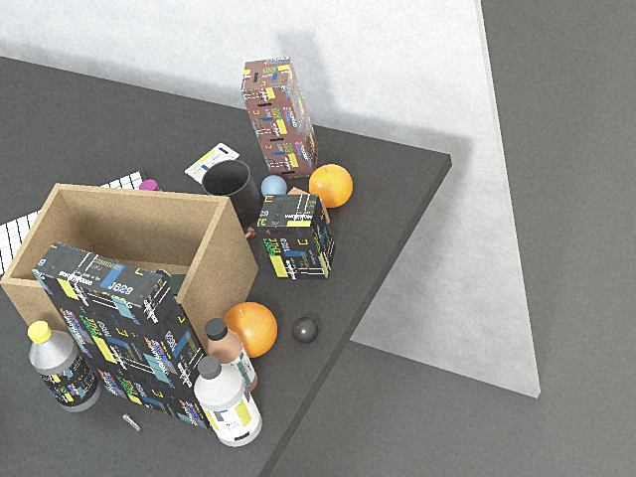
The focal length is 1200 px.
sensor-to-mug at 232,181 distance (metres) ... 1.99
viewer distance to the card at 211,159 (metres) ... 2.09
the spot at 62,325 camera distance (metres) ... 1.81
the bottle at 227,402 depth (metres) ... 1.61
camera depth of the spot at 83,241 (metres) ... 1.95
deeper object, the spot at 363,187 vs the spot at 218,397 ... spot at 363,187
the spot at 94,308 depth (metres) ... 1.58
